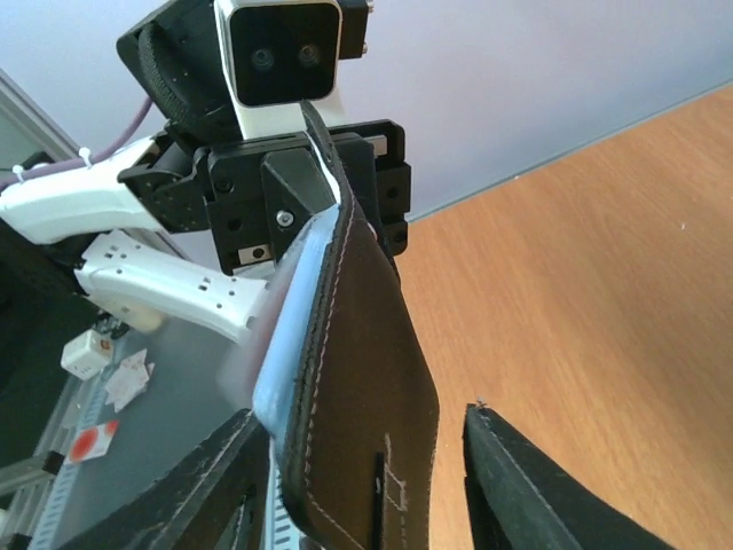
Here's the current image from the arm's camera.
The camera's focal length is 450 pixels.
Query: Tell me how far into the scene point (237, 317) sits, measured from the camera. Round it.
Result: roughly 45 centimeters
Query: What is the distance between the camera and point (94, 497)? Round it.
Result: roughly 60 centimeters
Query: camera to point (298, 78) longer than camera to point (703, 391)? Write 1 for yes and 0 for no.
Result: 0
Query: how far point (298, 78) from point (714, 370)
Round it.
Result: roughly 42 centimeters
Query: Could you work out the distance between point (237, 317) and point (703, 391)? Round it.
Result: roughly 42 centimeters
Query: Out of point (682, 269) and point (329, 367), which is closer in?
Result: point (329, 367)
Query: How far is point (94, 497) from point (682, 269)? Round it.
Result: roughly 77 centimeters
